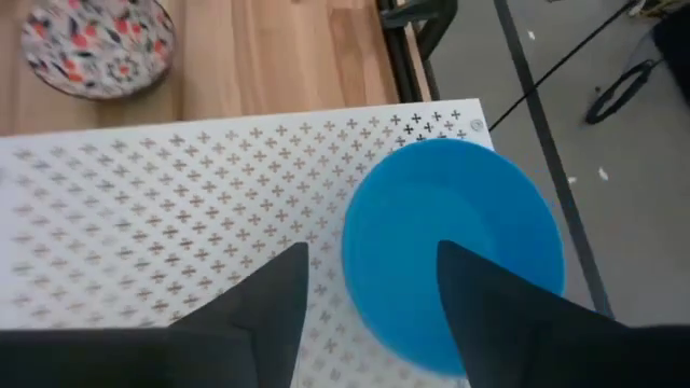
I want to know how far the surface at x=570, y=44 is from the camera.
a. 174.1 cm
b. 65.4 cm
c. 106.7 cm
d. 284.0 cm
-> a. 174.1 cm
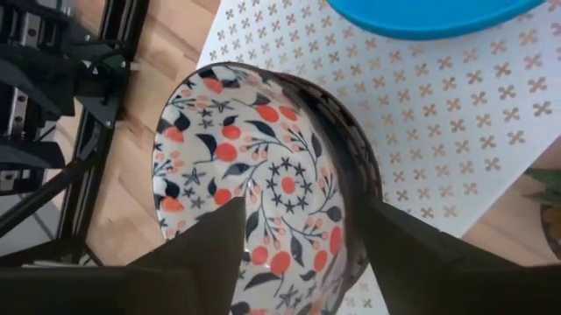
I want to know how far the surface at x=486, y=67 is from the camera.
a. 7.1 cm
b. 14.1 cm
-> b. 14.1 cm
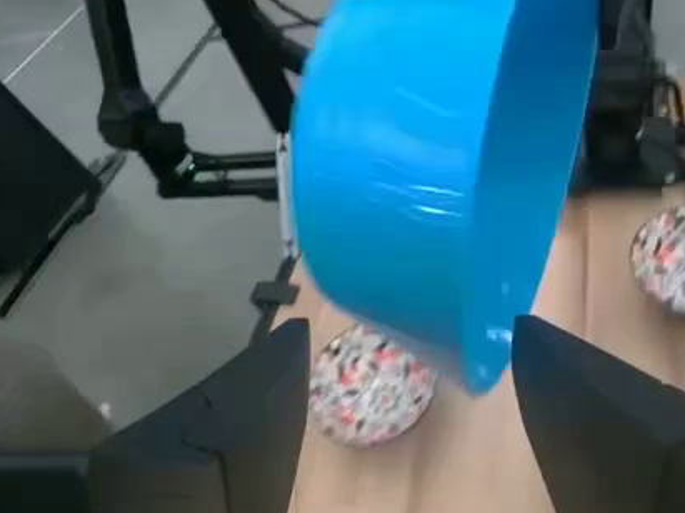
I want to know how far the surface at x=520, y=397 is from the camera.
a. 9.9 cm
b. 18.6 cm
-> a. 9.9 cm
